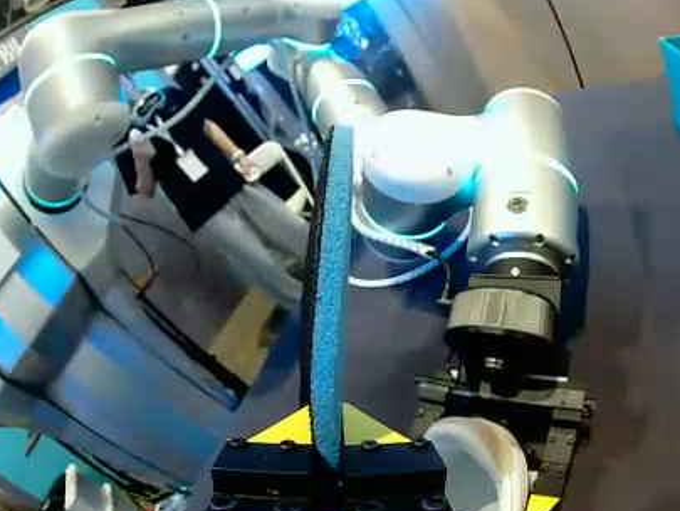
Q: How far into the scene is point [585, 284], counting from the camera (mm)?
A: It's about 294 mm away.
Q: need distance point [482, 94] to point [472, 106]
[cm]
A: 11 cm
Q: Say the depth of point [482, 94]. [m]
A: 1.72 m.
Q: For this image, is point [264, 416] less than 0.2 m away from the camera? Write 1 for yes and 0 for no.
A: 0
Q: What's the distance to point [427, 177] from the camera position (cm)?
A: Point [427, 177] sits about 29 cm away.
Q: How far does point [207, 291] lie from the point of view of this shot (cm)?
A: Around 231 cm.
